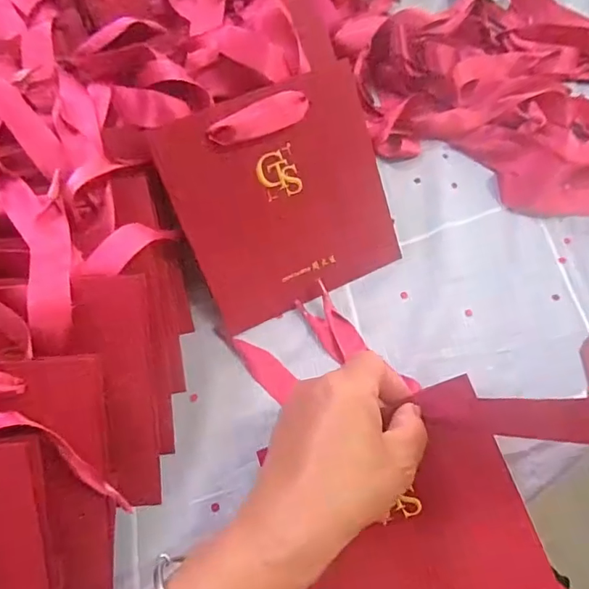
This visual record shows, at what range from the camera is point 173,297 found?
0.322 metres

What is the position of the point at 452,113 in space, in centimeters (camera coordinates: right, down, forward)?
(13.0, -14.7, 40.7)

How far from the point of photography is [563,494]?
3.655ft

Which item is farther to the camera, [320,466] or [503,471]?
[503,471]

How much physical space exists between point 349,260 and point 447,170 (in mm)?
125

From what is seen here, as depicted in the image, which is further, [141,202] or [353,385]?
[141,202]

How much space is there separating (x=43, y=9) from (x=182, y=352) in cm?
28.7

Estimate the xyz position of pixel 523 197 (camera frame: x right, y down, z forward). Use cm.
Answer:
(18.2, -7.6, 38.7)

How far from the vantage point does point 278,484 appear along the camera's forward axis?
22.5 centimetres

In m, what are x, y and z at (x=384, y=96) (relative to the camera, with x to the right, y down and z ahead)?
(0.080, -0.174, 0.441)

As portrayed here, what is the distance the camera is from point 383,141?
0.405m

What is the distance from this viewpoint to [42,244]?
10.69 inches

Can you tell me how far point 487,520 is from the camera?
0.269m

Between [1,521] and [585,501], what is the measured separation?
1269 mm

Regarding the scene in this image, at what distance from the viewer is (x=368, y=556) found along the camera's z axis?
267mm

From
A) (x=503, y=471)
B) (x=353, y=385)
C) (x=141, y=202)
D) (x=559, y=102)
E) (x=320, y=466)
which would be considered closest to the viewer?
(x=320, y=466)

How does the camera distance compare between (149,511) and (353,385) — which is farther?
(149,511)

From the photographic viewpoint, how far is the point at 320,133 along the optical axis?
12.72 inches

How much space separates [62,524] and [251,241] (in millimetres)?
198

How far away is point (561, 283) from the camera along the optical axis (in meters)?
0.354

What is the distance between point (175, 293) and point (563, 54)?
15.06 inches

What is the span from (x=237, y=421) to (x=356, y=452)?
11.0cm

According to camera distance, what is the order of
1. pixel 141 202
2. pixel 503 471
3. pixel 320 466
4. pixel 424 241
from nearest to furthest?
pixel 320 466 → pixel 503 471 → pixel 141 202 → pixel 424 241
